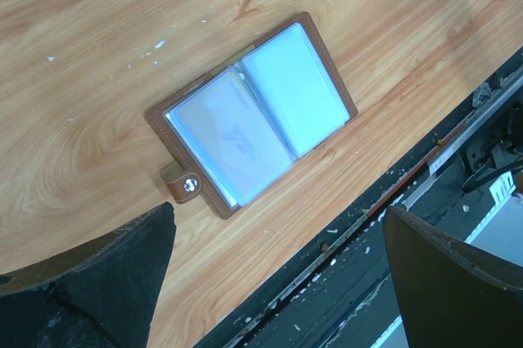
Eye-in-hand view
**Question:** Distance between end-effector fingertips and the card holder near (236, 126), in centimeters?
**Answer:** 15.1 cm from the fingertips.

